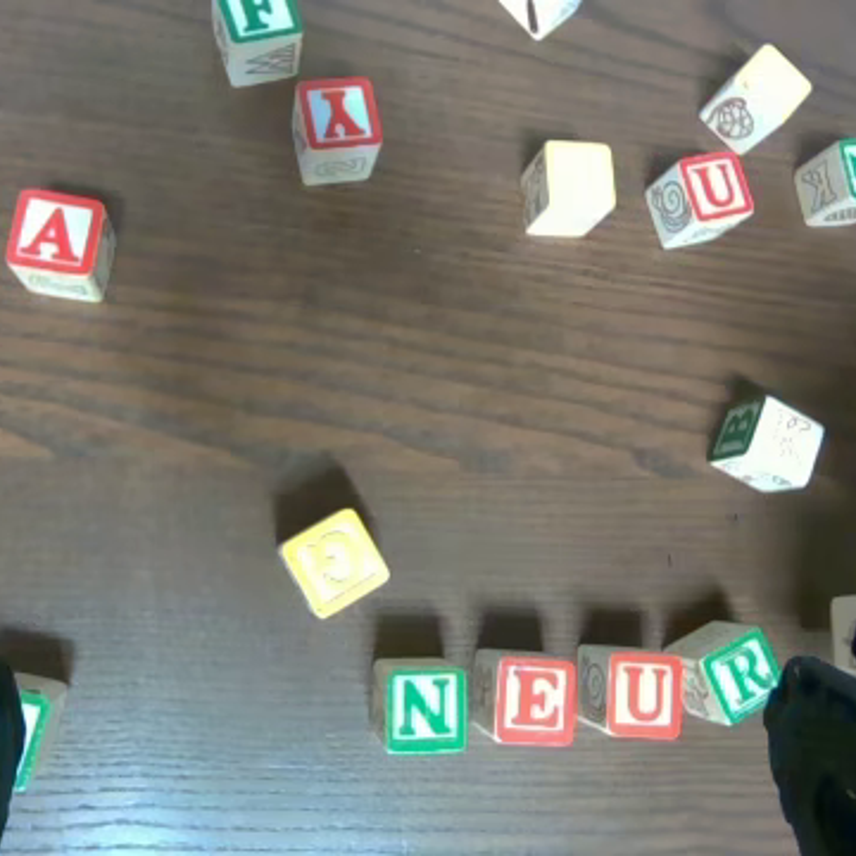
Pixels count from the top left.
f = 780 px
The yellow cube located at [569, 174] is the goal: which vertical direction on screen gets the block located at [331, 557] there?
up
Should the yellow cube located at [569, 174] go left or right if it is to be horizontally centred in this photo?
left
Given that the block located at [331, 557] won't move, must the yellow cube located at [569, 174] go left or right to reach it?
left
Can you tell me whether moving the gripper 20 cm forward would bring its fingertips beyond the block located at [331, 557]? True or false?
true
